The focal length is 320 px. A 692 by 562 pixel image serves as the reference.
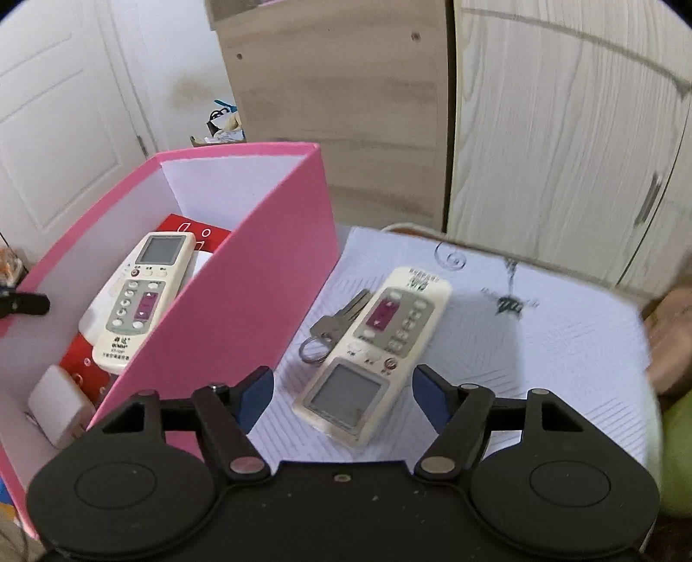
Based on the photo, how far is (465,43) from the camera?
1.047 ft

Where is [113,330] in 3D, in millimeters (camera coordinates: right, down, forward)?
(-170, 22, 197)

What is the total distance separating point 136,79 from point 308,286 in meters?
1.50

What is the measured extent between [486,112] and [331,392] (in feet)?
1.48

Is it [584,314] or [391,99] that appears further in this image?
[391,99]

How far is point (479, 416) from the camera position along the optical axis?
75 millimetres

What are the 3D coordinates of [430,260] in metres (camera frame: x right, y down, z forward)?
(0.079, -0.035, 0.275)

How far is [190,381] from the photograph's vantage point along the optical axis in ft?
0.47

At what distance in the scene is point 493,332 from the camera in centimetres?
21.9

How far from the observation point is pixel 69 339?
0.23 m

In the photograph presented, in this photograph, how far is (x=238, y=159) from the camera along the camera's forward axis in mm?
248

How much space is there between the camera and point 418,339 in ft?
0.68

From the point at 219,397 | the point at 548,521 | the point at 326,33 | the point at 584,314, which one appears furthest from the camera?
the point at 326,33

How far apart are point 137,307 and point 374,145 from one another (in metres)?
0.50

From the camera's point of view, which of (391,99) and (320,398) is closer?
(320,398)

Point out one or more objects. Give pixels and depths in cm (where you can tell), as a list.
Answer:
- white charger [56, 407]
- pink box [242, 294]: 17.1 cm
- ring [302, 354]

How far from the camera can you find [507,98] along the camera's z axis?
355mm

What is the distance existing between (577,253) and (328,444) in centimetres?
56.8
